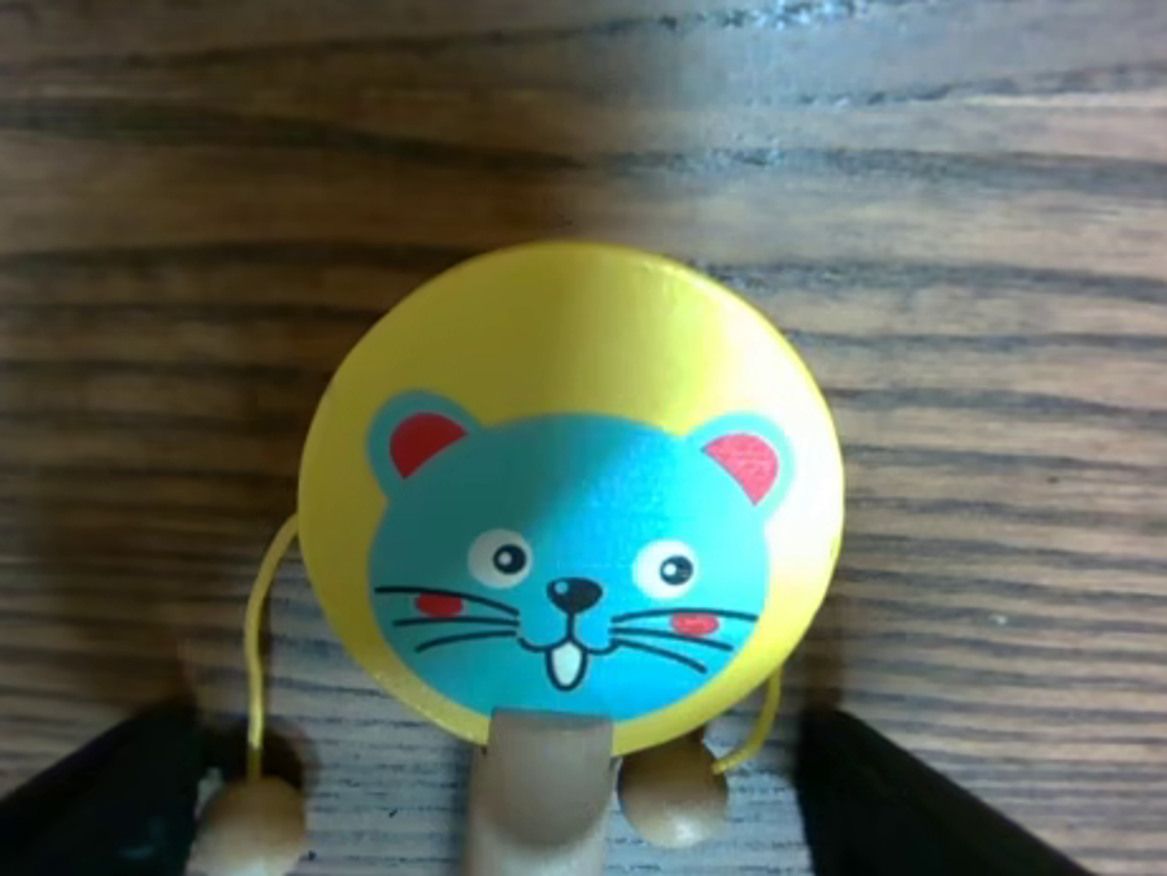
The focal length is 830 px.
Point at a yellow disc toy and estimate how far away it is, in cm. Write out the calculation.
Pixel: (570, 532)
Endpoints: (300, 476), (840, 516)
Span in pixels = sqrt((840 - 300)^2 + (516 - 476)^2) = 541 px
Real span ≈ 4.8 cm
Depth = focal length * real span / span in pixels = 830 * 4.8 / 541 = 7.4 cm
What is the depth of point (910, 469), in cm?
8.2
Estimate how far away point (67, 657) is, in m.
0.09
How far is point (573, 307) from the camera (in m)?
0.07
